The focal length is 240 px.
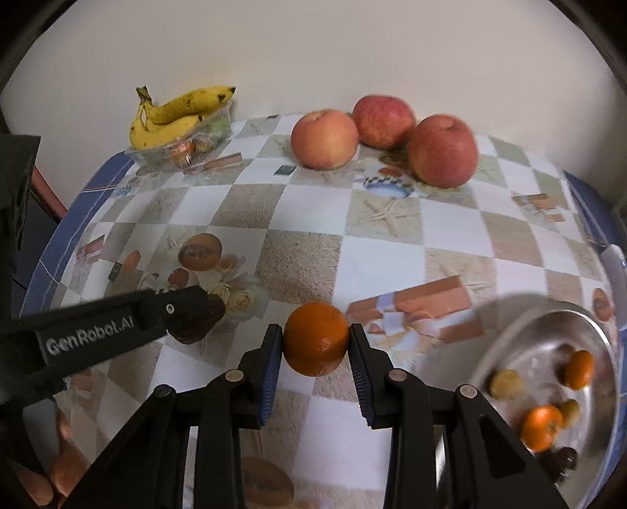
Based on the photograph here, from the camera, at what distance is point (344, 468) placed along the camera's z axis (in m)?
0.113

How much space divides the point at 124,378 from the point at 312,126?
0.302 meters

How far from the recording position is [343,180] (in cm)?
23.2

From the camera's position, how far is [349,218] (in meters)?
0.201

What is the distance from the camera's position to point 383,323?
15.8 cm

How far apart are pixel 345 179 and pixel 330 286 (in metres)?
0.119

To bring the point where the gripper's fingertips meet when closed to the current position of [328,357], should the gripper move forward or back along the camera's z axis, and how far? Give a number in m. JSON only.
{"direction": "back", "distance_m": 0.022}

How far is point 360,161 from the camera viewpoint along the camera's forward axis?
25.3cm

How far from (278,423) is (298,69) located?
0.422m

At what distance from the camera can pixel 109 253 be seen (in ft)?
0.777

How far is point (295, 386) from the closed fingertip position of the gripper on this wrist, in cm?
4.6

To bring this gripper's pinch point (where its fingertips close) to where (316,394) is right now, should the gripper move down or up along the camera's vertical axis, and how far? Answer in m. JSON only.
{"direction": "down", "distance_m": 0.045}

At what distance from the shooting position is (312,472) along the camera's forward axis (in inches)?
4.49

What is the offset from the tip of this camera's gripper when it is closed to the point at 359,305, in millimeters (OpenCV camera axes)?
(32, -11, 37)

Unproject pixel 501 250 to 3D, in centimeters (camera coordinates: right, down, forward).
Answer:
(16.5, -1.6, 16.3)

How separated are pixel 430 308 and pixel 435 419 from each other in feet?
0.339

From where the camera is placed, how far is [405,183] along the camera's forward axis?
0.223 metres

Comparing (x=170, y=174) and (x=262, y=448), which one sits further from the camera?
(x=170, y=174)

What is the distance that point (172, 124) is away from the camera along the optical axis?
261mm

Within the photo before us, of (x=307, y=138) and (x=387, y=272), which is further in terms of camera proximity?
(x=307, y=138)

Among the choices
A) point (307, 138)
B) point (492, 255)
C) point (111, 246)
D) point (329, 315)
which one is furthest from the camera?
point (111, 246)

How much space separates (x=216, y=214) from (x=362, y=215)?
145mm

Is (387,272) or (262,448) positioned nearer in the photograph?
(262,448)

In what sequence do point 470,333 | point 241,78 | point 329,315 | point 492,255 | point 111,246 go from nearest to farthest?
point 329,315, point 470,333, point 492,255, point 111,246, point 241,78

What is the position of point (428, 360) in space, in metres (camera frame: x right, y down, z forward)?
(0.079, 0.062, 0.141)

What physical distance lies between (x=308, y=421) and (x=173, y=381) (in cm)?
11.1

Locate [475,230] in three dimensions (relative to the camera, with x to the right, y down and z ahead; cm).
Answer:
(14.6, -3.4, 17.8)
